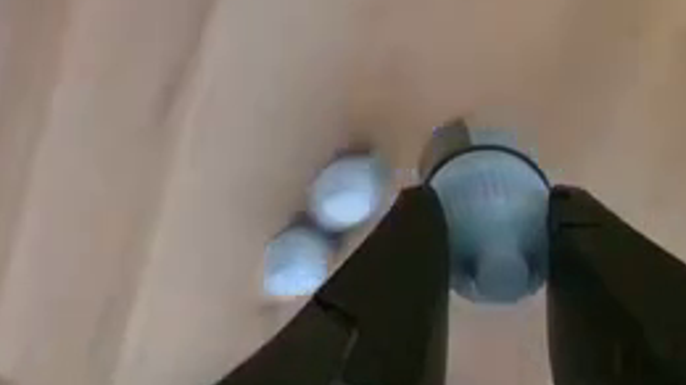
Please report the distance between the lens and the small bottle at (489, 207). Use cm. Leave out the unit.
10.6
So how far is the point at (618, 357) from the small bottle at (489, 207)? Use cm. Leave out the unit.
3.2
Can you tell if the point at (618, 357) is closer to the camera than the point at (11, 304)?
Yes
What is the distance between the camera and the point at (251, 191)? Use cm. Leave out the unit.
27.8
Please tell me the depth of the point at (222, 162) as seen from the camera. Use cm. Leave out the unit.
27.7
